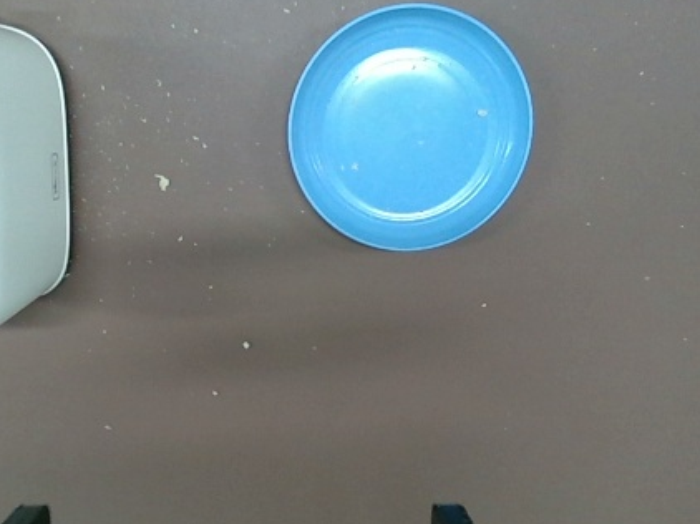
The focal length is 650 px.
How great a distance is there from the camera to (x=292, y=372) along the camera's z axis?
0.606 meters

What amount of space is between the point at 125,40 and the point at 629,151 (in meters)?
0.437

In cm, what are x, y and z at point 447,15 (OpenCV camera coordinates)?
(7.4, -19.2, 51.4)

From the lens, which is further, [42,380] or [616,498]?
[616,498]

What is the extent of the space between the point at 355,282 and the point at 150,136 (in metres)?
0.222

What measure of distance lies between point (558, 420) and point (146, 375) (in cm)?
39.8

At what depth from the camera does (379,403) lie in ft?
2.037

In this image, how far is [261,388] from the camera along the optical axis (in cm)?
60.8

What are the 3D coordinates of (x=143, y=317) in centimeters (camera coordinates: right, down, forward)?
(-19.2, 5.2, 58.1)

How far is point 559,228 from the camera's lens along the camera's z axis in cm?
59.0

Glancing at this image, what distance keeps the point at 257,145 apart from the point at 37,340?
279mm

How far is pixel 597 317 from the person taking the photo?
2.014ft

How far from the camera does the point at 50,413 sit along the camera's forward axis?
599mm

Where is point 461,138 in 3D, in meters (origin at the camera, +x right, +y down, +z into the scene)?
(0.092, -0.103, 0.553)

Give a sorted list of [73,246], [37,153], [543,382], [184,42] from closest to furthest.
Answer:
1. [37,153]
2. [184,42]
3. [73,246]
4. [543,382]

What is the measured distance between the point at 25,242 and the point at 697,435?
0.635 meters

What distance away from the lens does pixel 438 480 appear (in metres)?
0.647

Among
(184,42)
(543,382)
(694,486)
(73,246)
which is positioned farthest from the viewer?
(694,486)

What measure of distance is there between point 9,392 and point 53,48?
32.5cm

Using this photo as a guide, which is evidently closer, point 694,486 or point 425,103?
point 425,103

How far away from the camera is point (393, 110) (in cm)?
54.4

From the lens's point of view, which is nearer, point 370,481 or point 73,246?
point 73,246

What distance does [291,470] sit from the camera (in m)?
0.633
